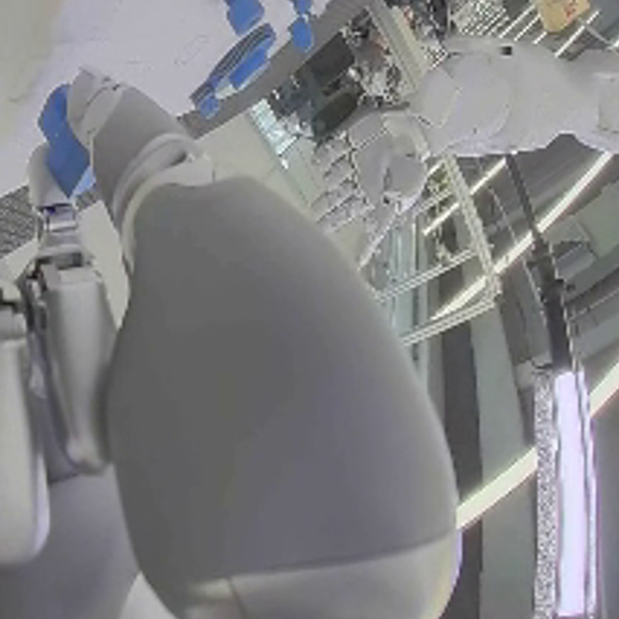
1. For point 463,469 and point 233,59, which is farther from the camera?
Point 463,469
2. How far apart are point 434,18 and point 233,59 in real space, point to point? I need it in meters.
~0.8 metres
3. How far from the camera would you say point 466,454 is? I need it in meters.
~2.6 metres
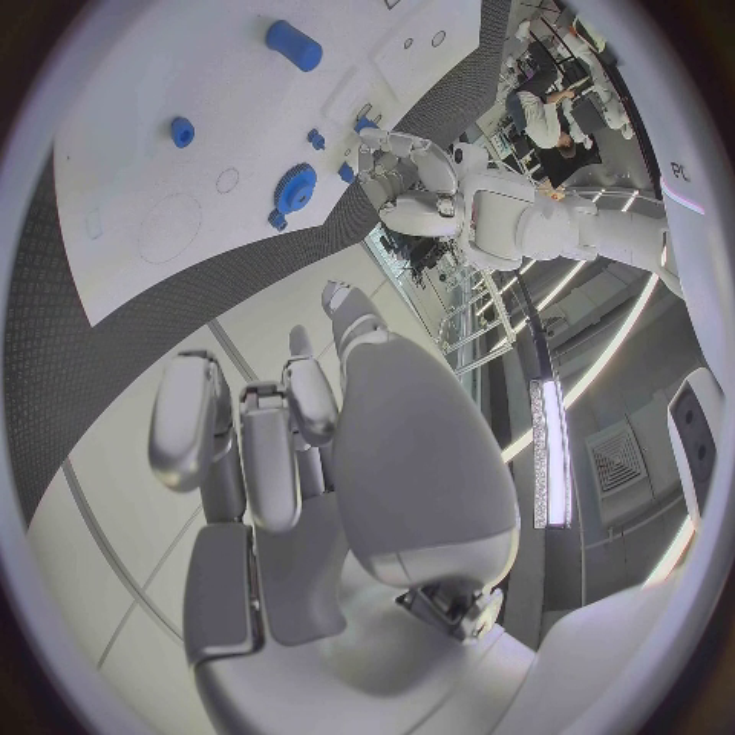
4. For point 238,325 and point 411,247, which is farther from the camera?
Point 411,247
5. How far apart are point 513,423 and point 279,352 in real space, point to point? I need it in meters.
~2.6 metres
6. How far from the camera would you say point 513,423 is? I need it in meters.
~2.1 metres
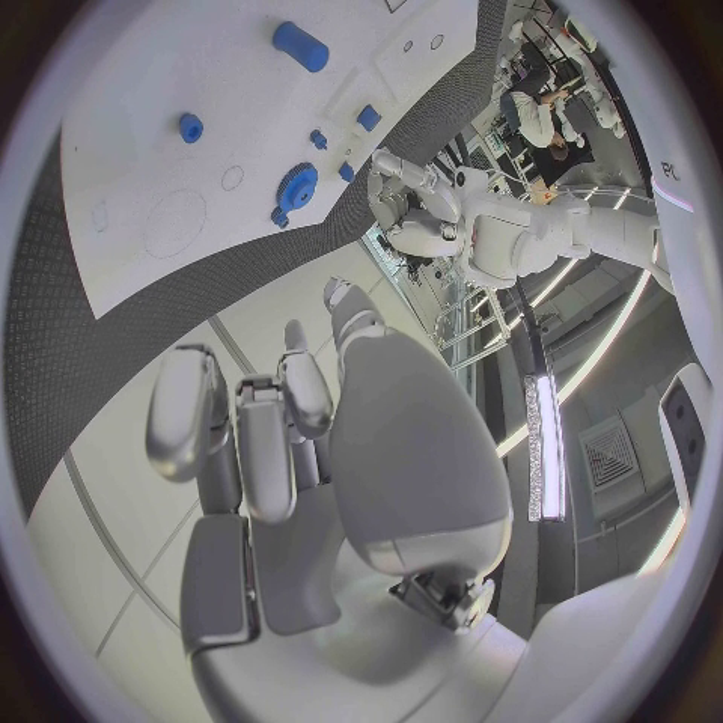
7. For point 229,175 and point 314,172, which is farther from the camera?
Point 314,172
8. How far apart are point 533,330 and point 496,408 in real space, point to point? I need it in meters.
~2.1 metres
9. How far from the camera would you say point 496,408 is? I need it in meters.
~2.2 metres
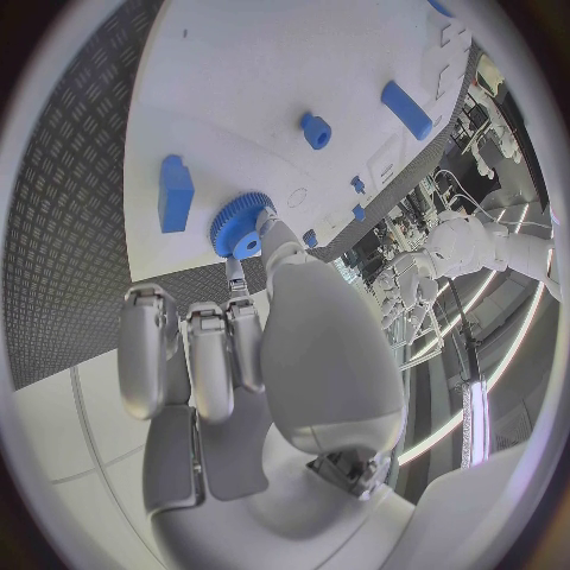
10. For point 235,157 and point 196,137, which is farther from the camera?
Point 235,157
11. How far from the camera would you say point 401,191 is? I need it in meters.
~0.4 metres
